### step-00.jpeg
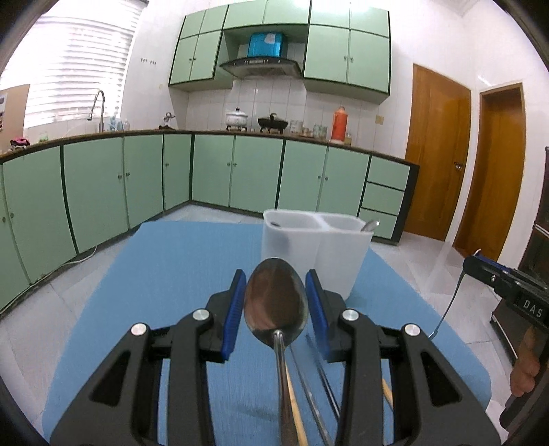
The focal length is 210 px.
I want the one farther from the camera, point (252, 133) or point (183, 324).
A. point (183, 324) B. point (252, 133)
B. point (252, 133)

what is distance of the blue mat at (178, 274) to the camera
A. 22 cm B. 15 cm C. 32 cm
C. 32 cm

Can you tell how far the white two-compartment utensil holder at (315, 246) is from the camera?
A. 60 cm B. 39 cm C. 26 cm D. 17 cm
C. 26 cm

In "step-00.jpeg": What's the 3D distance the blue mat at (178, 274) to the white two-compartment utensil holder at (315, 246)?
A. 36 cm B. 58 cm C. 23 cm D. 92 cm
C. 23 cm

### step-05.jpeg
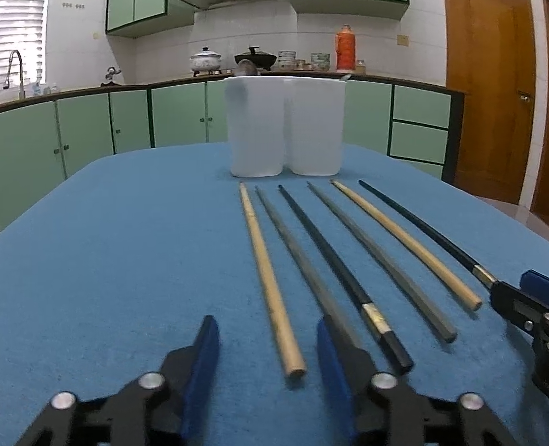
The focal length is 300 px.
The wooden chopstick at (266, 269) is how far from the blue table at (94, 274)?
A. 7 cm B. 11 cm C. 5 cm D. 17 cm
B. 11 cm

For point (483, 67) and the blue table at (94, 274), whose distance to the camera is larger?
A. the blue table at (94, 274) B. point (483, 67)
B. point (483, 67)

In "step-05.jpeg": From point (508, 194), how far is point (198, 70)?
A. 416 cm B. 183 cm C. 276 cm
C. 276 cm

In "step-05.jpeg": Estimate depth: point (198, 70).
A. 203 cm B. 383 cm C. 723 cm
A. 203 cm

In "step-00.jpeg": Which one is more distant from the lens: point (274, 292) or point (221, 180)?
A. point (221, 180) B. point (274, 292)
A. point (221, 180)

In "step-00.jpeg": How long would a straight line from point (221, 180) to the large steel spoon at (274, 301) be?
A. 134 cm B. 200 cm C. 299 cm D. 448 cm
B. 200 cm

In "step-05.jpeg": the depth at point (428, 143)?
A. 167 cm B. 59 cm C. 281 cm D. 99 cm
A. 167 cm

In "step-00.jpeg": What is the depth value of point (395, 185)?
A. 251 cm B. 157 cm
B. 157 cm

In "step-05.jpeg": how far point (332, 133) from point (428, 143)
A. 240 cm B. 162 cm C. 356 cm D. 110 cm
B. 162 cm

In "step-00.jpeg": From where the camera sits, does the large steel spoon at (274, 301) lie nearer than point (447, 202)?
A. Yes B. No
A. Yes

